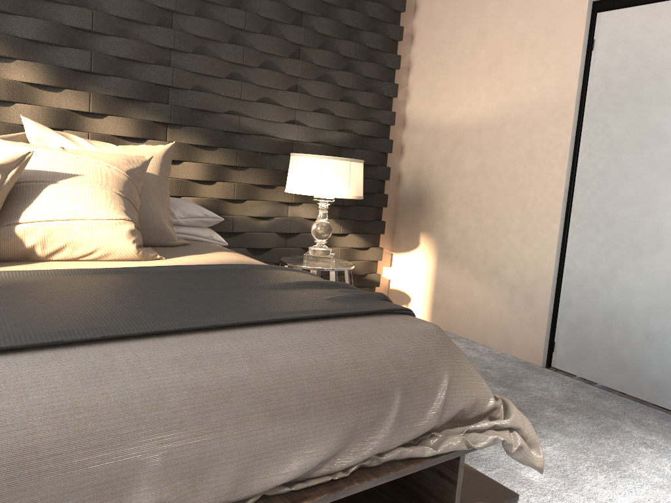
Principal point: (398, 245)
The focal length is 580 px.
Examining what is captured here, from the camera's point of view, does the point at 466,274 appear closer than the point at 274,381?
No

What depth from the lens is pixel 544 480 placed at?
2061 millimetres

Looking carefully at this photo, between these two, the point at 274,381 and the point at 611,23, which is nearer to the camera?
the point at 274,381

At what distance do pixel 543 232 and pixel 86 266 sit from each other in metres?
2.40

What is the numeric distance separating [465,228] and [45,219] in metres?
2.54

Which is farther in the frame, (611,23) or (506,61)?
(506,61)

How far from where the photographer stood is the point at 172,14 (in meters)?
3.12

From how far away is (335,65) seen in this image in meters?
3.78

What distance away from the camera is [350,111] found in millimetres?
3912

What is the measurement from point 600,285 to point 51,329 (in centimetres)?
268

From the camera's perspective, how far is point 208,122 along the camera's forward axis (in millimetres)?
3328

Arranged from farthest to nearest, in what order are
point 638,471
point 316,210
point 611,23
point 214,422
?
point 316,210
point 611,23
point 638,471
point 214,422

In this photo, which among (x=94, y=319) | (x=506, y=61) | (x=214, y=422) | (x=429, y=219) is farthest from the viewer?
(x=429, y=219)

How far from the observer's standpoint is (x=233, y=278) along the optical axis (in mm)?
1908

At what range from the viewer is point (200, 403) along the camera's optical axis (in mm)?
1214

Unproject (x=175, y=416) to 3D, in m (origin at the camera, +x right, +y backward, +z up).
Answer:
(-0.45, -1.17, -0.35)

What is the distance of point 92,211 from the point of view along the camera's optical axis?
202 cm

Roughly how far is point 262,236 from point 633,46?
2383mm

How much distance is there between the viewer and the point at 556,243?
333 centimetres

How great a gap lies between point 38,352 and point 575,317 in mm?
2746

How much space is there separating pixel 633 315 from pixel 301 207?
2.12m

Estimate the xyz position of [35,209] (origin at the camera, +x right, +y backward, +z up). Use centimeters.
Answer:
(-122, -193, 12)

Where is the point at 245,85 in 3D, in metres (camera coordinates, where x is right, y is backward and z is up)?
(-0.91, -3.40, 0.95)
